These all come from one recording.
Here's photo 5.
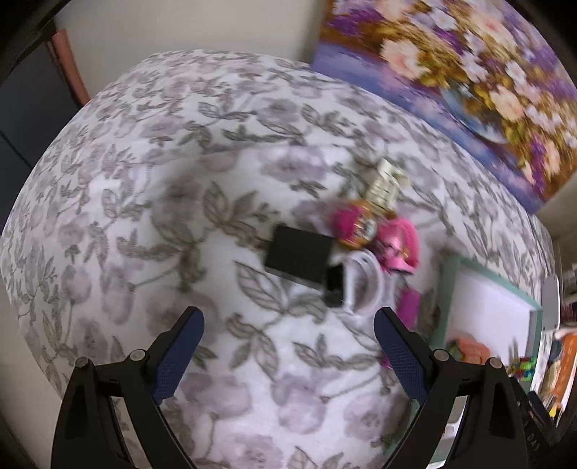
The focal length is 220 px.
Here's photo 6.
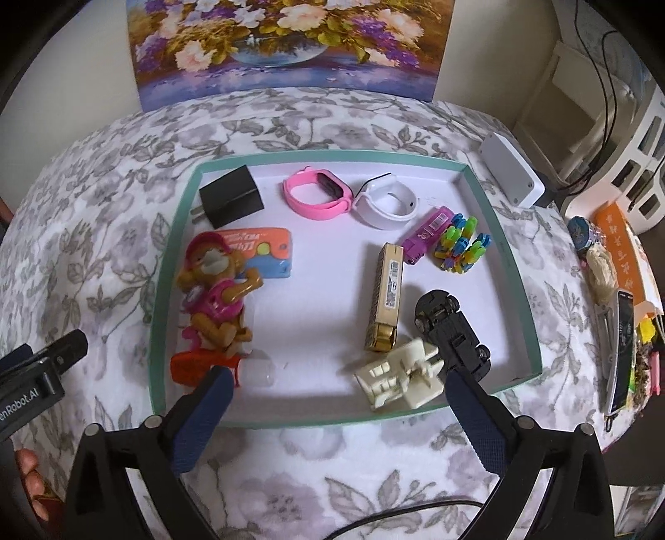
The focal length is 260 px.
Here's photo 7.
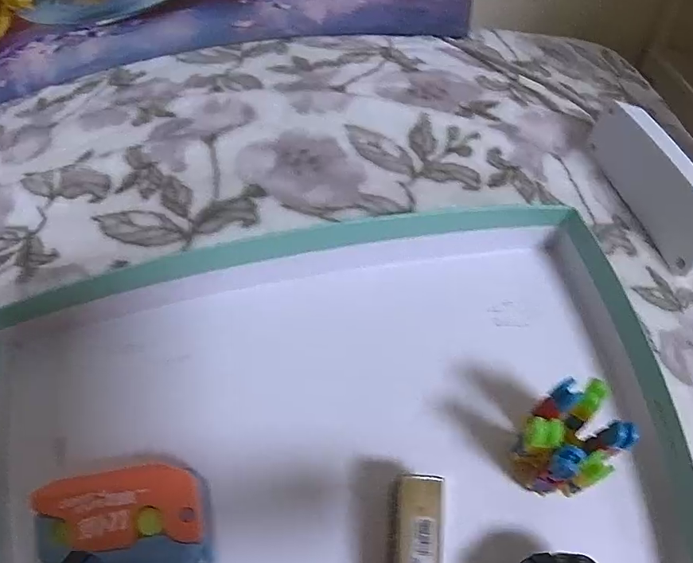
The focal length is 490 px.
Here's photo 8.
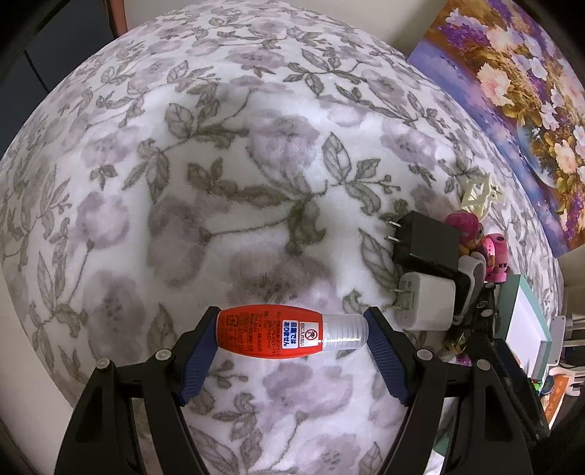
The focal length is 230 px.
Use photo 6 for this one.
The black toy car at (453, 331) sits 0.166 m from the camera.
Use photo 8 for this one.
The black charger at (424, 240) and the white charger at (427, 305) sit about 0.047 m from each other.
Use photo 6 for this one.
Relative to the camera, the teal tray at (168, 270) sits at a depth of 0.173 m.
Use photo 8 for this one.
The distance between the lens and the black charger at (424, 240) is 0.146 m.
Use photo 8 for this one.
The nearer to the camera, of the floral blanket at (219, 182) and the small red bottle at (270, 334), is the small red bottle.
